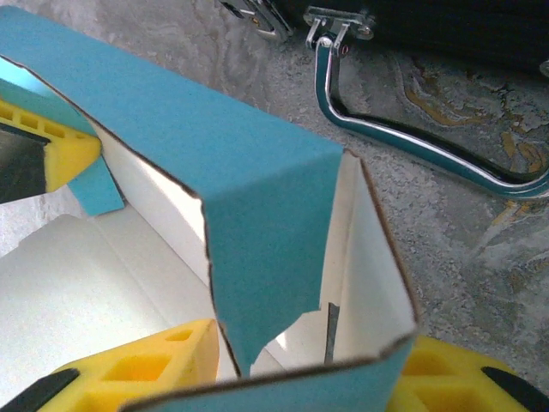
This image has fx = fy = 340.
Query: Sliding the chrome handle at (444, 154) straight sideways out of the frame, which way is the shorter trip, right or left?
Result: Right
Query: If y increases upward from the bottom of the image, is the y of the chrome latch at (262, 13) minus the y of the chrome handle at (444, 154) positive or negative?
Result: Positive
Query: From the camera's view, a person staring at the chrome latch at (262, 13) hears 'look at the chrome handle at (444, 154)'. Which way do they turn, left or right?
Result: Right
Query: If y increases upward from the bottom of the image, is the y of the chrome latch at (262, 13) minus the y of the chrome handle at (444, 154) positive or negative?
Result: Positive
